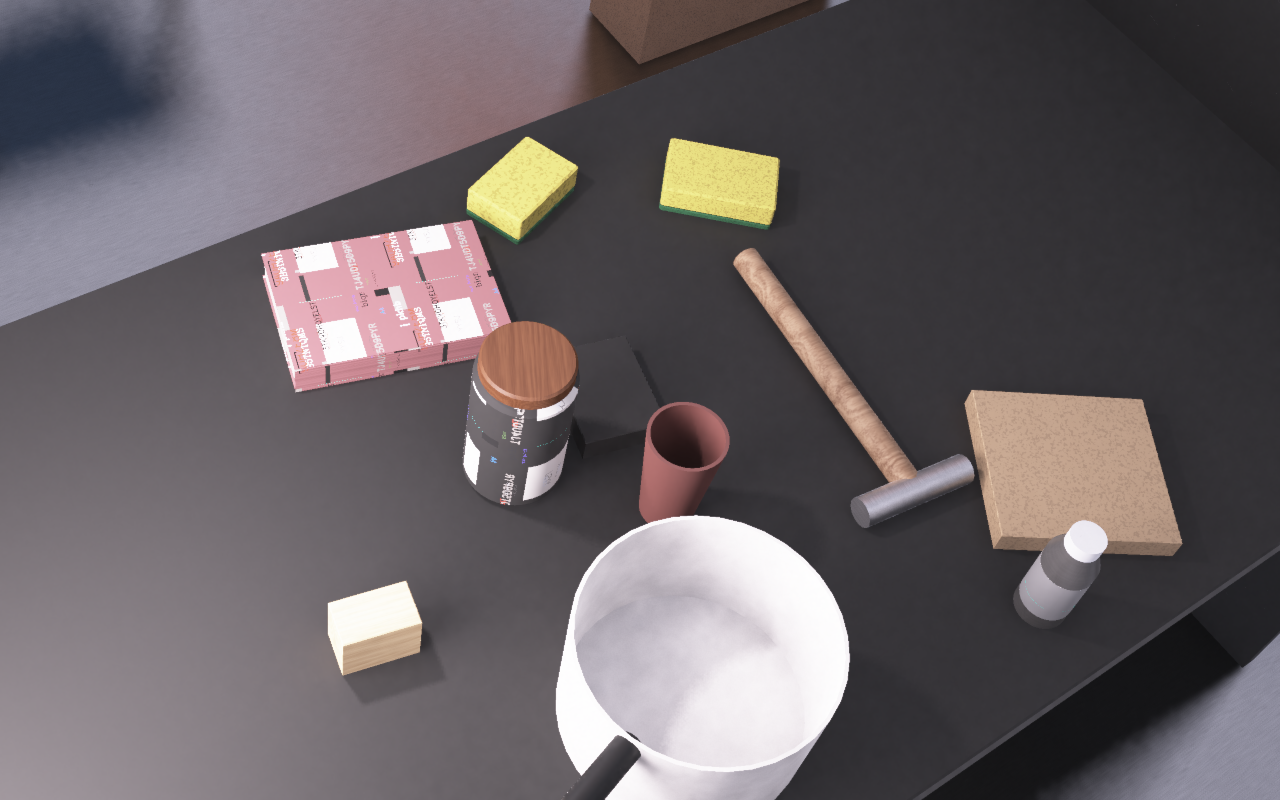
Input: What's the z-distance of the point at (536, 214) from the camera? Tell me briefly.
Output: About 4.8 ft.
Input: whats closer to the camera the point at (374, 203) or the pot at (698, 665)
Tell me briefly.
Output: The pot at (698, 665) sits closer.
Input: quick q: the sponge at (720, 184) under 12 ft from the cam? Answer yes or no.
Output: Yes
Input: Looking at this photo, what's the depth of the bottle at (1060, 575)? Tell me briefly.
Output: About 4.1 ft from the camera.
Input: Tell me how far into the scene the box at (1070, 471) sits, measured from the camera. Tell me briefly.
Output: 4.5 ft or so.
Input: So how far away from us is the point at (646, 23) in this picture? Tell me briefly.
Output: The depth is 8.0 ft.
